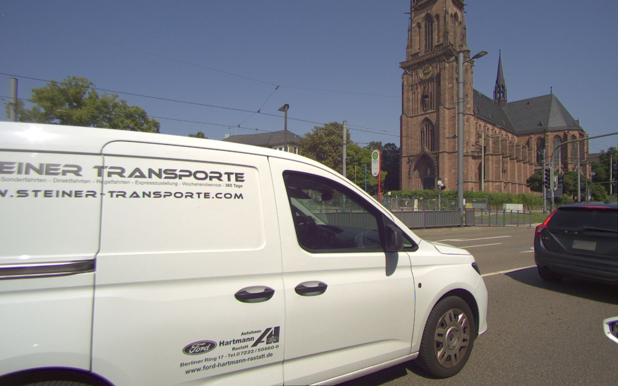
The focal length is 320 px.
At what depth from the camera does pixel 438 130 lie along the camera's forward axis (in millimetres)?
66741

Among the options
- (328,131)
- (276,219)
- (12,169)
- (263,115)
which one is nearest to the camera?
(12,169)

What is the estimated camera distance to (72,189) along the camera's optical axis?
145 cm

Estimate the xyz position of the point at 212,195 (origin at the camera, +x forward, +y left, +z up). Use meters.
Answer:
(1.72, 0.53, 0.00)

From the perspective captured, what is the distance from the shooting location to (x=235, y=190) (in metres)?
1.80

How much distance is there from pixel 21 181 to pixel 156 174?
54 centimetres

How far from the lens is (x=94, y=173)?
4.84 ft

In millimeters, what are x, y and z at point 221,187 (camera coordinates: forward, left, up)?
(1759, 500, 41)

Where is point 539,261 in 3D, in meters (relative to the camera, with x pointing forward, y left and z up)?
(5.43, -3.91, -1.08)

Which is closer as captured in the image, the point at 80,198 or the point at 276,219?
the point at 80,198

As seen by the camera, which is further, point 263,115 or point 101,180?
point 263,115

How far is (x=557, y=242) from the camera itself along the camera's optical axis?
5.22m

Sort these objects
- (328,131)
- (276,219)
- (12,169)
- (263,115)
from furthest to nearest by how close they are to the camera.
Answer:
(328,131) > (276,219) > (263,115) > (12,169)

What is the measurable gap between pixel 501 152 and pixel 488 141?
5.55 meters

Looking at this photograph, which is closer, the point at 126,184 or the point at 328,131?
the point at 126,184

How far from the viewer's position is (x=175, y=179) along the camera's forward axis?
168 cm

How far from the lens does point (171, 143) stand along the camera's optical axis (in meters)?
1.73

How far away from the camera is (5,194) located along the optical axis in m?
1.36

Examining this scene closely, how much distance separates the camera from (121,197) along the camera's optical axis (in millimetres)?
1577

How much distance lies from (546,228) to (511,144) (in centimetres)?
8474

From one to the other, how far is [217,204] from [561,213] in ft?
19.1

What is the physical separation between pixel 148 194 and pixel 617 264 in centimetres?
609

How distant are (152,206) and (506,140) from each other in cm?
9056
